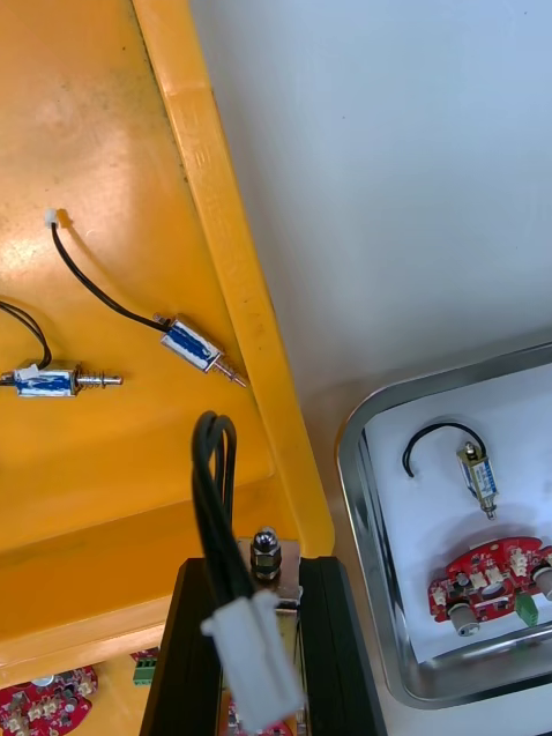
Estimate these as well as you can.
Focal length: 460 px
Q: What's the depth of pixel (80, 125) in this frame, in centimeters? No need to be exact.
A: 20 centimeters.
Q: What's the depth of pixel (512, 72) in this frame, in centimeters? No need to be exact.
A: 22 centimeters.
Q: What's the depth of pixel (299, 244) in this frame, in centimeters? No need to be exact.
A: 23 centimeters.
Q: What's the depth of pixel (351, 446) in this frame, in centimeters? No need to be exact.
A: 25 centimeters.
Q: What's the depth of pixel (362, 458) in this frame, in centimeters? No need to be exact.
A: 26 centimeters.
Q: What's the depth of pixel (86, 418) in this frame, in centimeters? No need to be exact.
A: 25 centimeters.
